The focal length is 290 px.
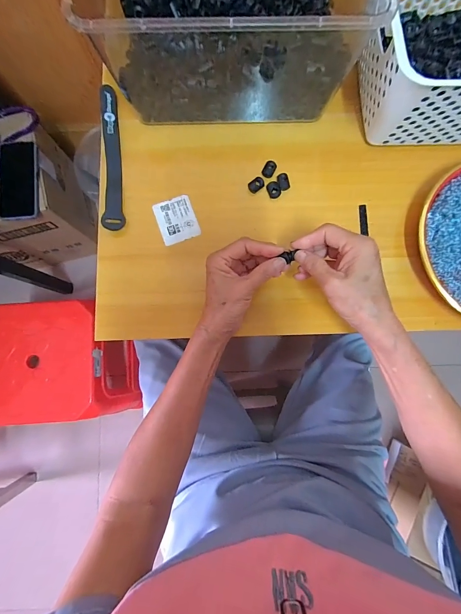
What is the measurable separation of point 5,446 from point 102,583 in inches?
33.76

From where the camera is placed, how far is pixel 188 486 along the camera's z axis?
419mm

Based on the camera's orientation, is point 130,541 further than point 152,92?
No

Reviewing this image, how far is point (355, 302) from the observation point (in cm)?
26.7

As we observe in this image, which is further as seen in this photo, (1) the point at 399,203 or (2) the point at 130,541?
(1) the point at 399,203

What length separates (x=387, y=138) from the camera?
14.80 inches

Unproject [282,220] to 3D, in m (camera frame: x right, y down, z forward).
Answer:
(0.068, -0.113, 0.382)

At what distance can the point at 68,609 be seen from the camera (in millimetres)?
204

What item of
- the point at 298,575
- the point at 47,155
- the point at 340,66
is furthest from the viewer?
the point at 47,155

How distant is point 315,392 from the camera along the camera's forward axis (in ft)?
1.784

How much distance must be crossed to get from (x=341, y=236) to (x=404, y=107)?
183 mm

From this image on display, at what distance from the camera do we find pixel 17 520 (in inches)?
46.20

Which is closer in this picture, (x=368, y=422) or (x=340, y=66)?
(x=340, y=66)

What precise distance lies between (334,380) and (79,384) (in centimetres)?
50.2

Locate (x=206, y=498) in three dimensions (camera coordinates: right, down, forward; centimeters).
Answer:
(-3.0, 24.2, 37.2)

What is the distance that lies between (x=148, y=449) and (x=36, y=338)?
0.440 m

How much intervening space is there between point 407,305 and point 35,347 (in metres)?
0.673

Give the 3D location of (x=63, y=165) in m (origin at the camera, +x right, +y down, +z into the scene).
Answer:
(-0.433, -0.367, 0.764)

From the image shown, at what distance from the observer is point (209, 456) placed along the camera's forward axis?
45.2 cm

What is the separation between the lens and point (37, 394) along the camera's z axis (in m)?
0.607

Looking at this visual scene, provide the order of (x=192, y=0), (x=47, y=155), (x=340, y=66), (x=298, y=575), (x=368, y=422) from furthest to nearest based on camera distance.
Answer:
1. (x=47, y=155)
2. (x=368, y=422)
3. (x=192, y=0)
4. (x=340, y=66)
5. (x=298, y=575)

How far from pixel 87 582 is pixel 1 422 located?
530 millimetres

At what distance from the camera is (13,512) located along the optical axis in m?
1.167
